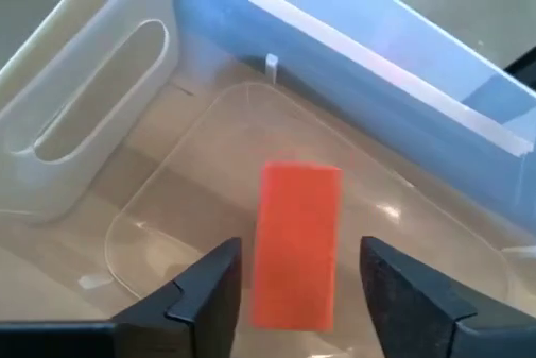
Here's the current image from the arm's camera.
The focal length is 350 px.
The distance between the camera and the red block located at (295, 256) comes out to 11 cm.
